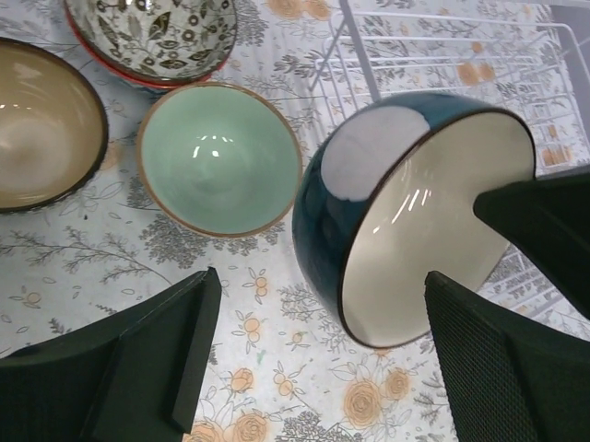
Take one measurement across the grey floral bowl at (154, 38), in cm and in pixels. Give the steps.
Actual size: about 10.3 cm
Edges: (82, 45), (234, 45)
Size in the image = 234 - 82 = 152 px
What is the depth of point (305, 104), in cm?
40.4
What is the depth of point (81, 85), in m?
0.258
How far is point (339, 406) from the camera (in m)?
0.352
